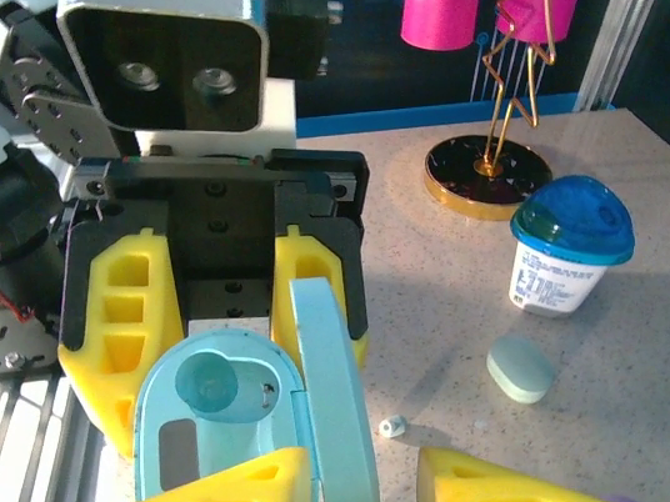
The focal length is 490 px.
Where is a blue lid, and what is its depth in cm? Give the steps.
Position in the image: (573, 220)
Edges: (520, 207), (633, 229)
Apparent span = √((633 − 520)² + (229 − 207)²) = 115 px
Physical span ≈ 9.0 cm
Distance = focal length × physical span ÷ apparent span = 490 × 9.0 ÷ 115 = 38.3 cm
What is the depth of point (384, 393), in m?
0.41
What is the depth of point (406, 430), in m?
0.39
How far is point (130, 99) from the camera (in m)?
0.11
